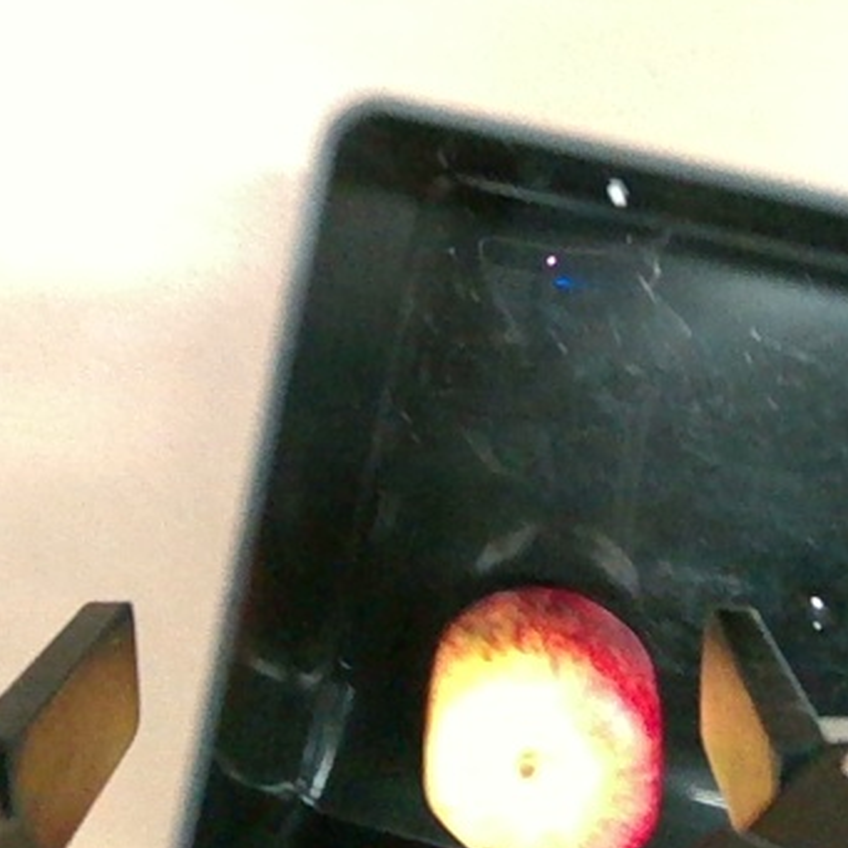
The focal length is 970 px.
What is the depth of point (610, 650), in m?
0.264
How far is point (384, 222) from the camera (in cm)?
26.6
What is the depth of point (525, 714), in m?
0.248
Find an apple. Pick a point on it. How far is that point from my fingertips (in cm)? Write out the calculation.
Where the fingertips would meet: at (419, 658), depth ~ 16.4 cm
Apple: at (540, 729), depth ~ 24.7 cm
Forward = object depth - fingertip depth = 24.7 - 16.4 = 8.3 cm
Right of the fingertips ~ 2.6 cm
Down from the fingertips ~ 5.0 cm
Total distance = sqrt(forward**2 + right**2 + down**2) = sqrt(8.3**2 + 2.6**2 + 5.0**2) = 10.0 cm
